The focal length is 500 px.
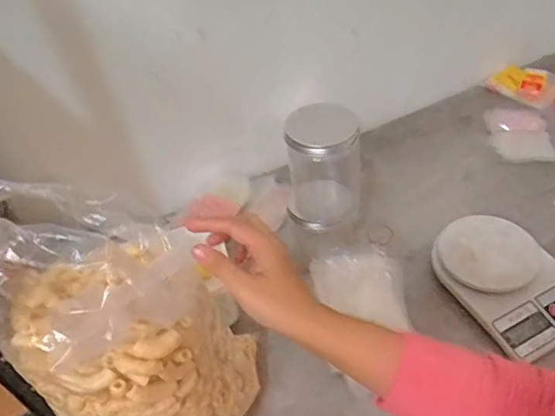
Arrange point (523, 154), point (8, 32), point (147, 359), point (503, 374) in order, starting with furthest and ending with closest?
1. point (523, 154)
2. point (8, 32)
3. point (147, 359)
4. point (503, 374)

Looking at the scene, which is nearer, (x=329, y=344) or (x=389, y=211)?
(x=329, y=344)

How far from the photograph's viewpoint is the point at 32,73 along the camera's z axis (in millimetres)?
651

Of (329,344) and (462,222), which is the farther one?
(462,222)

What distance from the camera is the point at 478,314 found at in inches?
25.83

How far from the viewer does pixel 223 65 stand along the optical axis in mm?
780

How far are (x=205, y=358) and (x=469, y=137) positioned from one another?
2.185 ft

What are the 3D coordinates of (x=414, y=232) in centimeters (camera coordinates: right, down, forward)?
(21.3, 3.8, 77.5)

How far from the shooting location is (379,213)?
2.583 ft

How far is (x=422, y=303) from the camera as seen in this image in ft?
2.21

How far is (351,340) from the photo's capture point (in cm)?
37.5

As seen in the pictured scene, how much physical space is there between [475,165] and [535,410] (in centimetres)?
58.3

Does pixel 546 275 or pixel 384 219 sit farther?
pixel 384 219

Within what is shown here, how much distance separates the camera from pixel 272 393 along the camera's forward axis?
2.068ft

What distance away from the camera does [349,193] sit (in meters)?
0.71

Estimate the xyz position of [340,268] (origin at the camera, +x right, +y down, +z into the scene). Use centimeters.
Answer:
(8.8, 8.5, 70.1)

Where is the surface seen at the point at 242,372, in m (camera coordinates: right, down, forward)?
(-0.038, 0.184, 0.562)

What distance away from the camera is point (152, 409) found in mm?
432

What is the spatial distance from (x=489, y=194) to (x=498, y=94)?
29.8 centimetres

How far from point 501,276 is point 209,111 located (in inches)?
20.55

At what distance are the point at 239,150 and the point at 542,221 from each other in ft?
1.67

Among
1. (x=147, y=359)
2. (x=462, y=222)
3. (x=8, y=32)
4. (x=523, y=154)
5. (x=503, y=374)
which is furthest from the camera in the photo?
(x=523, y=154)

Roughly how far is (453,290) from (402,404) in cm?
33.7
